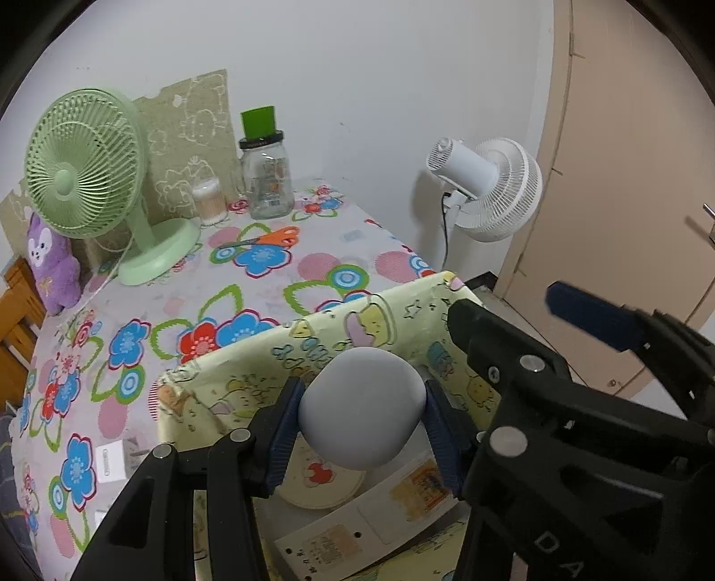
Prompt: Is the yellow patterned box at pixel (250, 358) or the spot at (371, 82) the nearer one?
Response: The yellow patterned box at pixel (250, 358)

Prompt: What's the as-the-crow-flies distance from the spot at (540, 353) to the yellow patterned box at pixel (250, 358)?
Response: 13.4cm

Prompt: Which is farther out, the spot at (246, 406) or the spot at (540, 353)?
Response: The spot at (246, 406)

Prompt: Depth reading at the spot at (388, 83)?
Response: 45.3cm

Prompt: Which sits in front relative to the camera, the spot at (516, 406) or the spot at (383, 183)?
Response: The spot at (516, 406)

